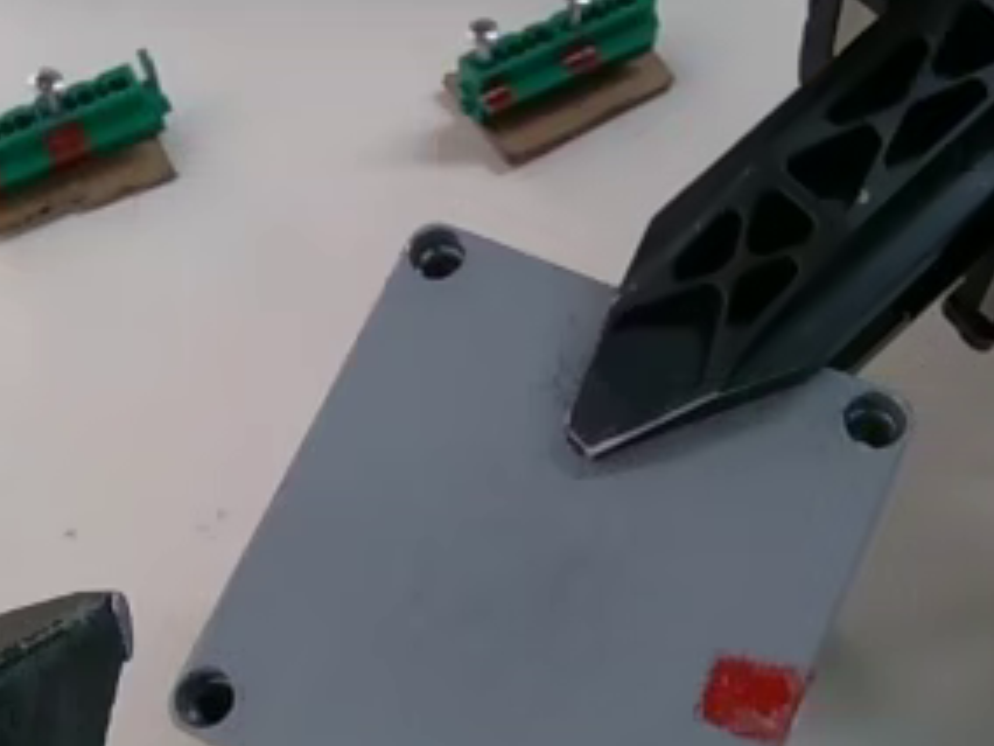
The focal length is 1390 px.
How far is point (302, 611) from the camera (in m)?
0.18
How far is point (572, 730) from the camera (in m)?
0.17
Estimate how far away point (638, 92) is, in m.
0.29
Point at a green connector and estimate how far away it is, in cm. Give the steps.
Pixel: (603, 29)
Opposite edges: (456, 90), (655, 3)
Span in the image = sqrt((655 - 456)^2 + (90 - 3)^2) = 217 px
Physical span ≈ 4.5 cm
Depth = focal length * physical span / span in the image = 1390 * 4.5 / 217 = 28.8 cm
